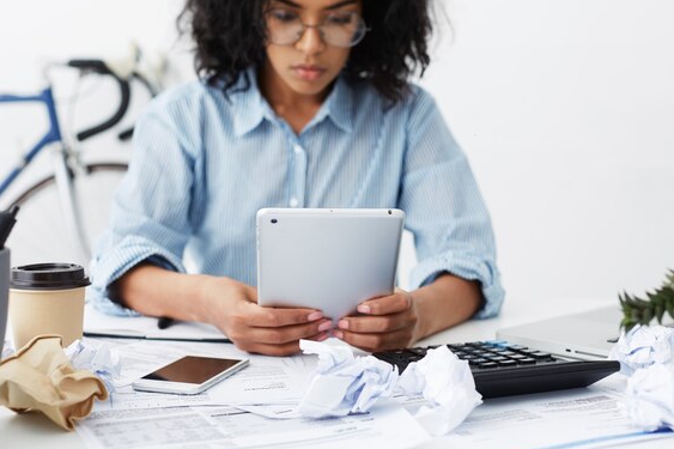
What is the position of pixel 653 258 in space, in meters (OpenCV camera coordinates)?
(0.92, 0.10, 2.45)

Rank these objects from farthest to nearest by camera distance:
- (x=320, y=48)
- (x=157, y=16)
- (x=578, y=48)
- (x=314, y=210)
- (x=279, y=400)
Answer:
1. (x=157, y=16)
2. (x=578, y=48)
3. (x=320, y=48)
4. (x=314, y=210)
5. (x=279, y=400)

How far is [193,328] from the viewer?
108 centimetres

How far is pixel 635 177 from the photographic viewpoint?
2439 millimetres

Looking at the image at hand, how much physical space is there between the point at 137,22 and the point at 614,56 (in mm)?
1597

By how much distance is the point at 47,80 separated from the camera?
266cm

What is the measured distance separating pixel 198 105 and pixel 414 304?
0.61 metres

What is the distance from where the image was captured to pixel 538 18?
8.17 ft

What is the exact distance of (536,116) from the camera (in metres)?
2.51

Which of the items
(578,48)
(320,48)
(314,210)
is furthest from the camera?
(578,48)

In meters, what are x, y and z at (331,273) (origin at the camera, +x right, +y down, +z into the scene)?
(-0.01, 0.05, 0.92)

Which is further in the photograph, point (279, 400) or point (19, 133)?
point (19, 133)

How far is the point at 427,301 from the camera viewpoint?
1088 millimetres

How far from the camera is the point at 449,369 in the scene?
66 centimetres

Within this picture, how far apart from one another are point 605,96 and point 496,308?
1410mm

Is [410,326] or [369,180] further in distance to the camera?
[369,180]

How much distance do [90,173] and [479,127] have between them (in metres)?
1.26

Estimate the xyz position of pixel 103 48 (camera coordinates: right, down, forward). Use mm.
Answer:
(-804, -606, 2932)

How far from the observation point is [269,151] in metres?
1.47

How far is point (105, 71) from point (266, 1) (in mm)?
1475

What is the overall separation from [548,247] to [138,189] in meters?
1.58

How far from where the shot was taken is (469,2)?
258cm

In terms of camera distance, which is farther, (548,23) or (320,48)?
(548,23)
